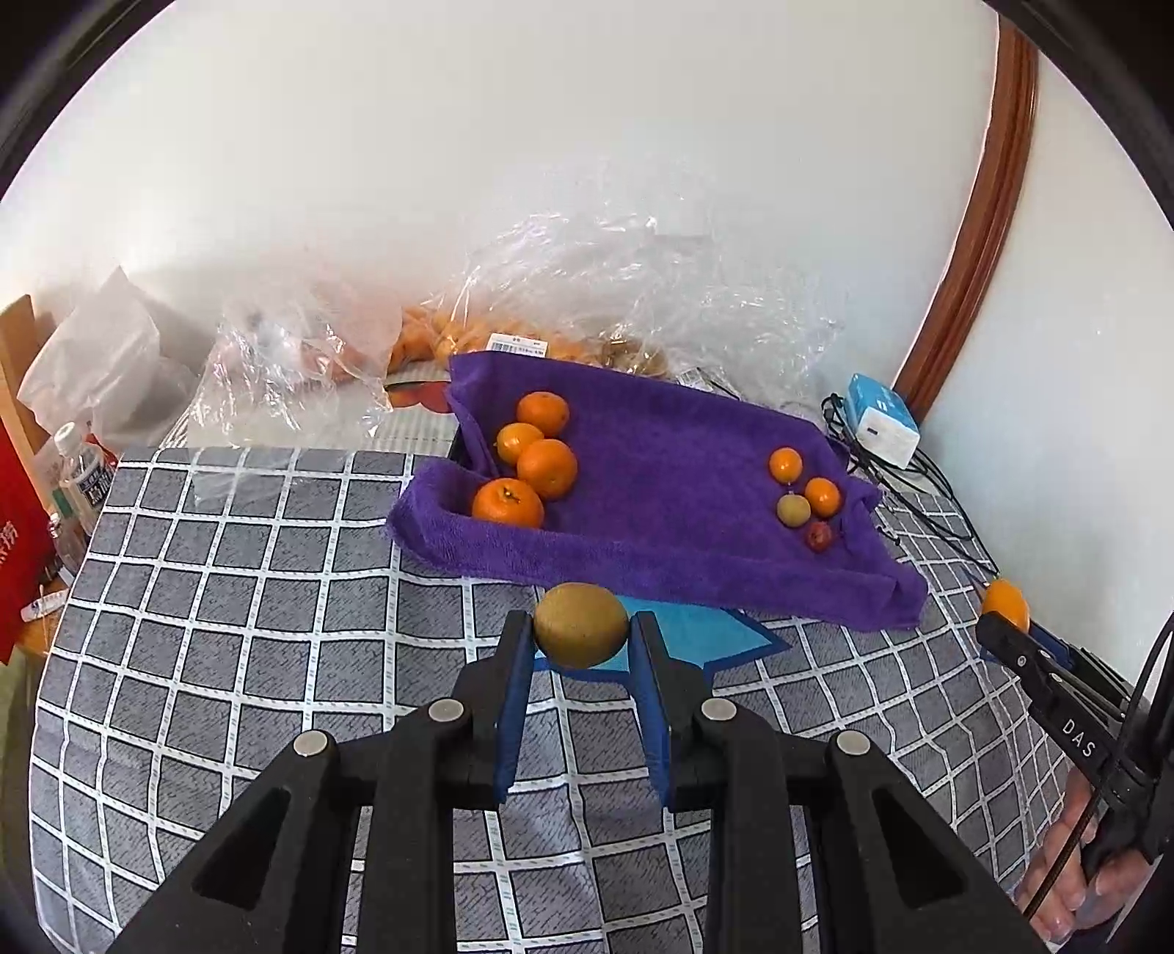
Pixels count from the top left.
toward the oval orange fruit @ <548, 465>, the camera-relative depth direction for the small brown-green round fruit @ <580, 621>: farther
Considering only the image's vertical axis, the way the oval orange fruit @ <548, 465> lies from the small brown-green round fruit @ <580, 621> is up.
